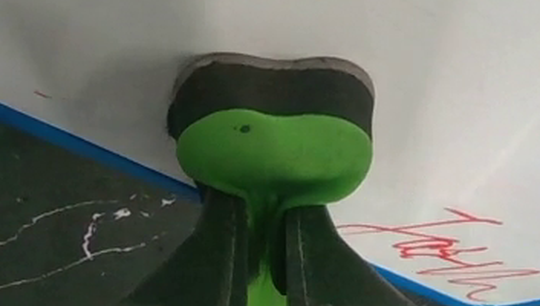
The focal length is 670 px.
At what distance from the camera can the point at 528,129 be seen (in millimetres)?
146

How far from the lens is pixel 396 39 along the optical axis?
0.393 ft

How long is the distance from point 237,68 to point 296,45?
0.01 m

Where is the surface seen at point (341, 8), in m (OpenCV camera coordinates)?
(0.013, -0.025, 0.114)

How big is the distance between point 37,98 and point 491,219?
12.1 cm

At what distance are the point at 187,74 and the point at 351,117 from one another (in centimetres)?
3.2

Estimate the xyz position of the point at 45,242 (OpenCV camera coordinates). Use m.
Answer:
(-0.065, 0.026, 0.195)

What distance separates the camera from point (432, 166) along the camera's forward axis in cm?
15.7

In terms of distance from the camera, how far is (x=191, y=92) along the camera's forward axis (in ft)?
0.38

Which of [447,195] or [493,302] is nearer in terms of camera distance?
[447,195]

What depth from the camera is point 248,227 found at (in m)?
0.12

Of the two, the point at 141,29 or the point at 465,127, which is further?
the point at 465,127

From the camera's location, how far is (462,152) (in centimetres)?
15.2

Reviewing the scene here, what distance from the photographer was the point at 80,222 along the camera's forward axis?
195 millimetres

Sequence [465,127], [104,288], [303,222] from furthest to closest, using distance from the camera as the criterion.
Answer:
[104,288]
[465,127]
[303,222]

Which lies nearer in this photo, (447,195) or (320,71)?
(320,71)

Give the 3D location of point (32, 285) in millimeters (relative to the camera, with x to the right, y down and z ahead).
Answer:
(-70, 39, 201)

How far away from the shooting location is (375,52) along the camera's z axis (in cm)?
12.3

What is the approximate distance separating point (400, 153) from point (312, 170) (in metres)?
0.04

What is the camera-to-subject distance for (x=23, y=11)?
0.12 metres

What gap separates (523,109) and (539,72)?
0.01 m

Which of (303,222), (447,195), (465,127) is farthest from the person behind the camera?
(447,195)

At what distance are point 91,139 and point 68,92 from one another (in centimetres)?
1.7
